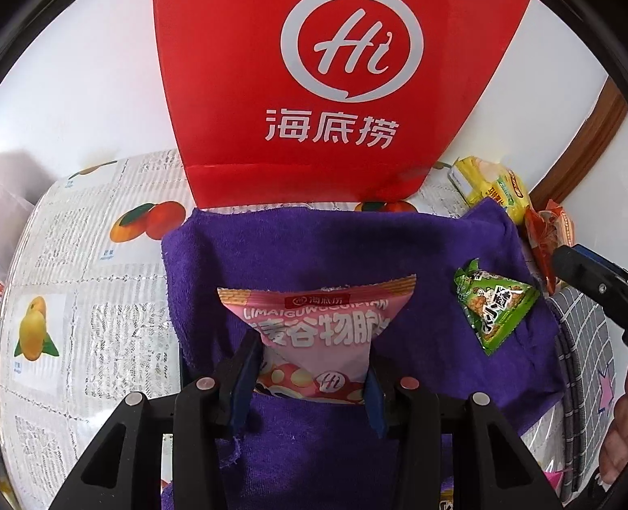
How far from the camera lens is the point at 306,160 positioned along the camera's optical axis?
18.4 centimetres

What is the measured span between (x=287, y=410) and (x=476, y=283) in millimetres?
171

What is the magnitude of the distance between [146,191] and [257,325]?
22.2cm

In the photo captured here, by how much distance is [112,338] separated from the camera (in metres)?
0.13

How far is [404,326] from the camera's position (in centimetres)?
17.7

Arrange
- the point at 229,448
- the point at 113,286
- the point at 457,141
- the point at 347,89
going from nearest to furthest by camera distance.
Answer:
the point at 229,448 < the point at 347,89 < the point at 113,286 < the point at 457,141

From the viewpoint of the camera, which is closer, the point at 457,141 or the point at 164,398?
the point at 164,398

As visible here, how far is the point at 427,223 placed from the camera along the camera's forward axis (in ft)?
0.67

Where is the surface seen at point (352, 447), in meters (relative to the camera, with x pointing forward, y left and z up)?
(0.124, -0.026, -0.123)

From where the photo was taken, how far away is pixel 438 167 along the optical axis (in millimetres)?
330

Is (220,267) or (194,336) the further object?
(220,267)

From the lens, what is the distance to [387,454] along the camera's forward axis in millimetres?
122

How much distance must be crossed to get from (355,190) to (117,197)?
0.25 meters

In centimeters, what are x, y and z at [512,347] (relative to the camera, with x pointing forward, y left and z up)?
(18.1, -20.4, -9.0)

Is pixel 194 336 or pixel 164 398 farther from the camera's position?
pixel 194 336

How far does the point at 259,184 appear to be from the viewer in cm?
20.1

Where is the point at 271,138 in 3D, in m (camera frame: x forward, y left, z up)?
(0.161, 0.029, 0.083)

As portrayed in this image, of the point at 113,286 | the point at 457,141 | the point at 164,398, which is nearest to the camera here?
the point at 164,398

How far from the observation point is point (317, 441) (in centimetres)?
12.4

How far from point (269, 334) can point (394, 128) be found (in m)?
0.17

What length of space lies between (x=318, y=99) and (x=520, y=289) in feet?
0.67

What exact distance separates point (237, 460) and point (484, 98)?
47.5cm

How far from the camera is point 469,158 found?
0.907 feet
